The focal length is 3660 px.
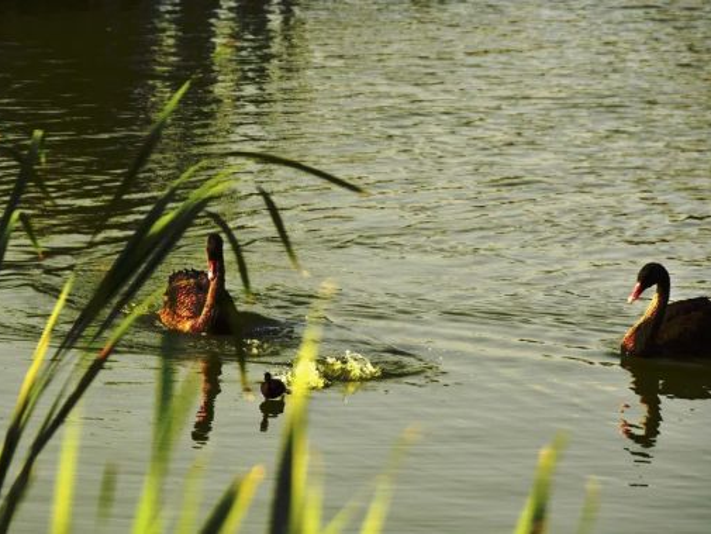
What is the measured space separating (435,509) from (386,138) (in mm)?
25854

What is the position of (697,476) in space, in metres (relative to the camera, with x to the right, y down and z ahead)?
(1.92, 1.18, 20.50)

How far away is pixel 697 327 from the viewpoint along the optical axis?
1055 inches

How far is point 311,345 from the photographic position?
6285 millimetres

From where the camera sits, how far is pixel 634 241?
33.8m

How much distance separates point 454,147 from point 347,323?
52.0ft

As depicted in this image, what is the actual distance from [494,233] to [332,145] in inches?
356

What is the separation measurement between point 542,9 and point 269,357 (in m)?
48.3

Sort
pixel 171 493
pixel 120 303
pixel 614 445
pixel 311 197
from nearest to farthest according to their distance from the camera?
pixel 120 303 → pixel 171 493 → pixel 614 445 → pixel 311 197

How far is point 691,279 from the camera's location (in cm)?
3134

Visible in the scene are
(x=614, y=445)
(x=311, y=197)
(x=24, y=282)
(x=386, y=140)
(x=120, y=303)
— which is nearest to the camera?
(x=120, y=303)

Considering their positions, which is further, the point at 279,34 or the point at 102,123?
the point at 279,34

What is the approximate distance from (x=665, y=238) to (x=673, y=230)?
2.52ft

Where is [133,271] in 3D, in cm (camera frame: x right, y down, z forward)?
(-42, 1, 687)

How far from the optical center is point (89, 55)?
202 feet

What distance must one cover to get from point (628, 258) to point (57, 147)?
13.0 meters

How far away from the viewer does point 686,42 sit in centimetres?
6350

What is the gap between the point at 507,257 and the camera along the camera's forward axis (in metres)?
32.3

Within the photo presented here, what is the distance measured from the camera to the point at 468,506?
1878 centimetres

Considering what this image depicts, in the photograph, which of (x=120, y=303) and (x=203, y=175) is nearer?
(x=120, y=303)

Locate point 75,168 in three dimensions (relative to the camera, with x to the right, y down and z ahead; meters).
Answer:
(-3.13, -1.10, 40.81)

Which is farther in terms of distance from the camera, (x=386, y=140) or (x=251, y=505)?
(x=386, y=140)

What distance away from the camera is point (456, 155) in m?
42.4
